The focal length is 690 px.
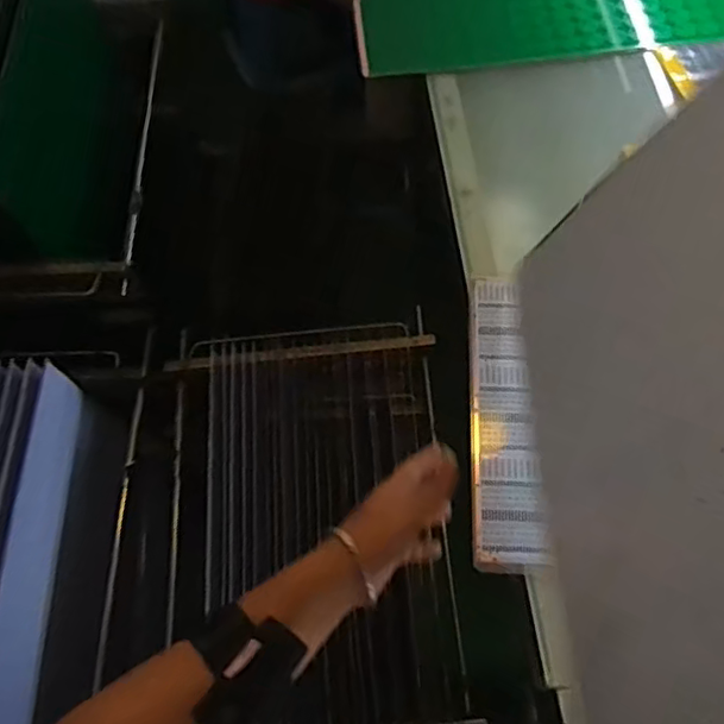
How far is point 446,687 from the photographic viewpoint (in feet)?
2.71

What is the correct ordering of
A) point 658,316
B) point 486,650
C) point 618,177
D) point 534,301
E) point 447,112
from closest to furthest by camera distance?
point 658,316, point 618,177, point 534,301, point 447,112, point 486,650

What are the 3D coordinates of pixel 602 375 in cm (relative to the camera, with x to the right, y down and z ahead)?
(20.7, 1.1, 58.7)

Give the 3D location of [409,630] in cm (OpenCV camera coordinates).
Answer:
(5.6, 31.5, 80.9)

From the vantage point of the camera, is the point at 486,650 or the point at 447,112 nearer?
the point at 447,112

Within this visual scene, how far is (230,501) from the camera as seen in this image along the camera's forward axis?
0.85m

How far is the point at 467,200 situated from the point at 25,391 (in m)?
0.61

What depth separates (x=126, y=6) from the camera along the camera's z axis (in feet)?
4.10

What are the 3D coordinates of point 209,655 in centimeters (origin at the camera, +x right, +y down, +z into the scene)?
(-9.8, 19.0, 45.0)

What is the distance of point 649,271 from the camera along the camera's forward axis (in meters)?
0.56

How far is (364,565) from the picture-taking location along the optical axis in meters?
0.47

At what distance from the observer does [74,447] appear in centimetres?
96.6

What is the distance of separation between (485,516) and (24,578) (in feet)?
1.80

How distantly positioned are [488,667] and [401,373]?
0.58m

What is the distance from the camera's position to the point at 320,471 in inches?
34.71

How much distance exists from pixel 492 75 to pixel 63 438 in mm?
782

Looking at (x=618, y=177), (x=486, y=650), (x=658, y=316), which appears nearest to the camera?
(x=658, y=316)

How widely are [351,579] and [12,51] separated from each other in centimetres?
96.9

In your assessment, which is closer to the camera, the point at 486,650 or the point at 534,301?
the point at 534,301

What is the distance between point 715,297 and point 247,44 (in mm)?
1351

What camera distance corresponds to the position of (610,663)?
0.51m

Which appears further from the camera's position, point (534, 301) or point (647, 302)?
point (534, 301)

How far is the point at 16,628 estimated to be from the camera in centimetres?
80.4
